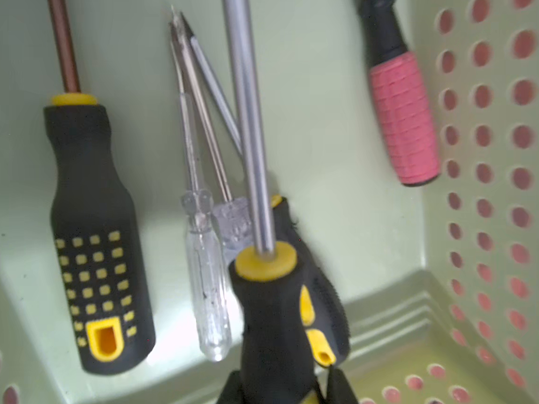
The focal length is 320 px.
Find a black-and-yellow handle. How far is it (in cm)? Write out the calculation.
Pixel: (92, 210)
Opposite edges: (70, 94), (121, 372)
Size in the image = sqrt((121 - 70)**2 + (372 - 94)**2) = 283 px
Physical size ~ 9.7 cm
Distance from the camera = focal length * physical size / size in the image = 320 * 9.7 / 283 = 11.0 cm
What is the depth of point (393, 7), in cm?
13.4
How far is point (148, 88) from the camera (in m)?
0.124
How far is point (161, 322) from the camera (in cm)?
14.5
